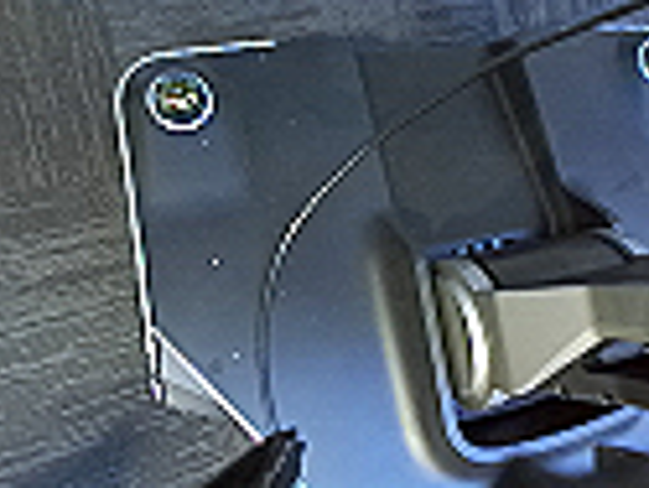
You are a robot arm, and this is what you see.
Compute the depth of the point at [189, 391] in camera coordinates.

Estimated at 17 inches.

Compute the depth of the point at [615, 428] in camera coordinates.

Estimated at 16 inches.

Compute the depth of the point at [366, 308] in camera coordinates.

Estimated at 16 inches.

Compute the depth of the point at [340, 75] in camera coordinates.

Estimated at 18 inches.

